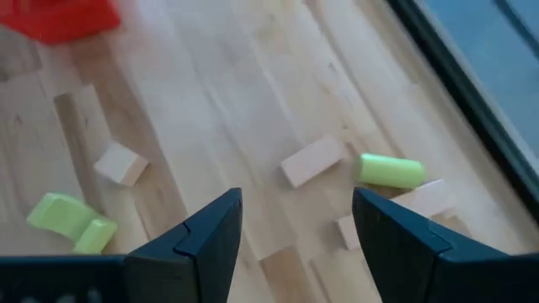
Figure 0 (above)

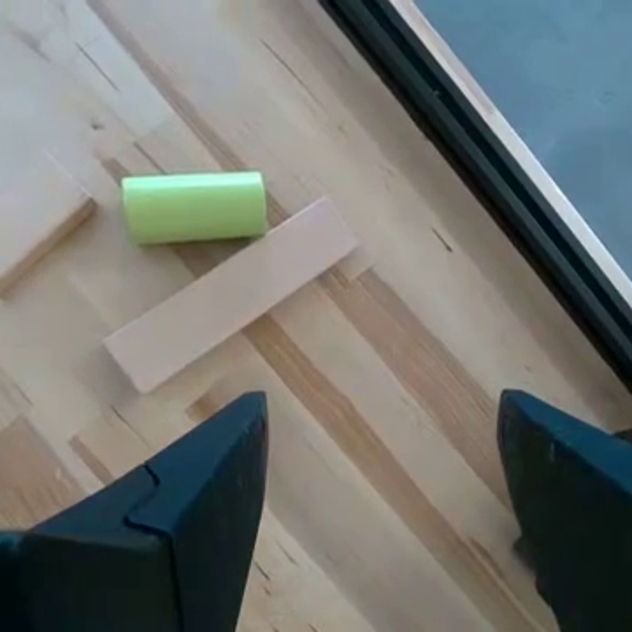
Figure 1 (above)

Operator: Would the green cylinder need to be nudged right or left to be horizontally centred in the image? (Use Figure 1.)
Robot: right
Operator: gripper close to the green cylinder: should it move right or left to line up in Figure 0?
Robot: right
